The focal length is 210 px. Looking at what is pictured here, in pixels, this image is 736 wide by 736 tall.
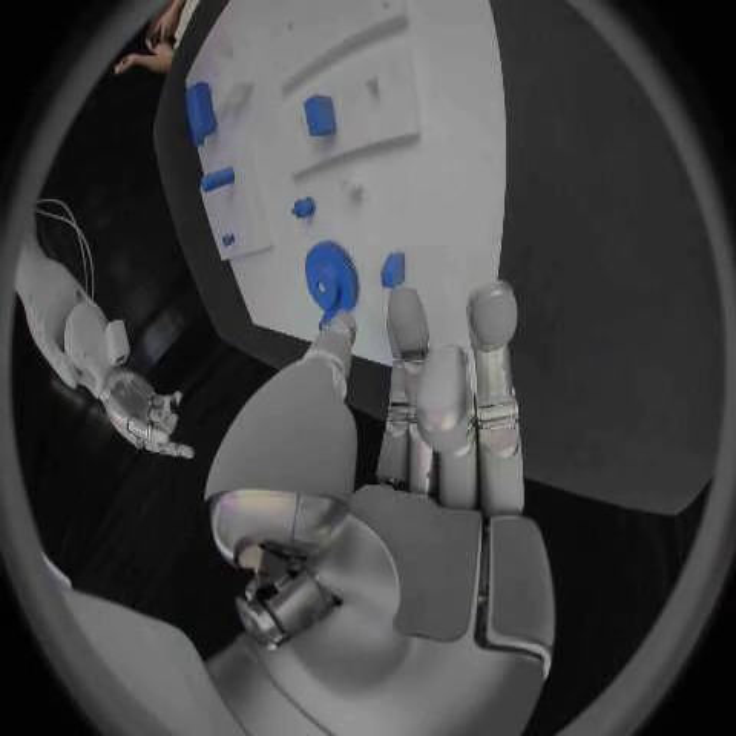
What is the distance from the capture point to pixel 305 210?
155 millimetres

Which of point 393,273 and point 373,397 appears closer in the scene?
point 393,273

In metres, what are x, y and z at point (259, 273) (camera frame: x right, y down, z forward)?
(-0.155, -0.106, 0.258)

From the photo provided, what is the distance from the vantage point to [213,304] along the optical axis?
0.442 metres

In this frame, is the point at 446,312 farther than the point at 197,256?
No

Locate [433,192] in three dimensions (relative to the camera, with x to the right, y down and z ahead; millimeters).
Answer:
(41, -92, 115)

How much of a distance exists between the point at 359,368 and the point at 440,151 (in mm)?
203

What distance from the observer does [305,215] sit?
0.158 m

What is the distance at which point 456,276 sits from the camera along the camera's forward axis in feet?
0.453

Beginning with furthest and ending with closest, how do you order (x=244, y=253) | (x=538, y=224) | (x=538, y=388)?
1. (x=244, y=253)
2. (x=538, y=388)
3. (x=538, y=224)

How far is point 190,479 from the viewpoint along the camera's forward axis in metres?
0.502

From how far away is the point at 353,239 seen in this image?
6.41 inches

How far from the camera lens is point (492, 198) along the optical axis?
9.8 centimetres

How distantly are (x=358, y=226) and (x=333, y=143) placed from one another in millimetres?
56

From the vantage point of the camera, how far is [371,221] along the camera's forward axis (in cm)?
14.6

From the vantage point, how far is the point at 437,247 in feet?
0.439

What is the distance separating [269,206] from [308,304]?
4.02 inches

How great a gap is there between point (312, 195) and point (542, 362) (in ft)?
0.740

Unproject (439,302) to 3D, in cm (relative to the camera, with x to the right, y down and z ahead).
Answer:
(5.4, -4.1, 15.6)

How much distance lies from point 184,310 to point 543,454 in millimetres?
1280

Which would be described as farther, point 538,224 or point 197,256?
point 197,256

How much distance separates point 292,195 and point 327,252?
6.4 centimetres

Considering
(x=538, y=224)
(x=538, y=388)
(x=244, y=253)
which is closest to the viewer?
(x=538, y=224)
